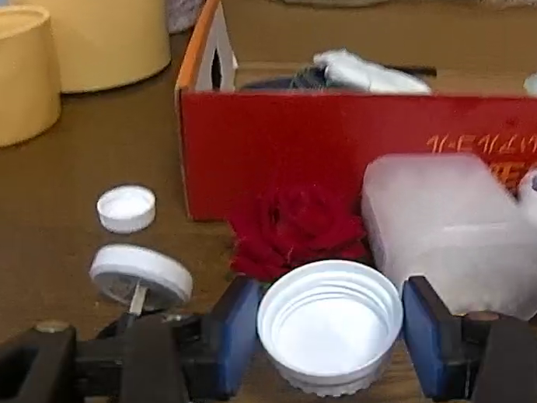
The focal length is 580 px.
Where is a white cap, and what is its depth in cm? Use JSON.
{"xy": [329, 320], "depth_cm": 14.1}
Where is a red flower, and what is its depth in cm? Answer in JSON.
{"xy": [294, 234], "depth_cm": 23.6}
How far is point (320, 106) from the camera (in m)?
0.260
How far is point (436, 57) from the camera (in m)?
0.494
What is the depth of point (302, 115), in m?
0.261
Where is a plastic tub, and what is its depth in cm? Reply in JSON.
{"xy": [454, 238], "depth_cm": 21.5}
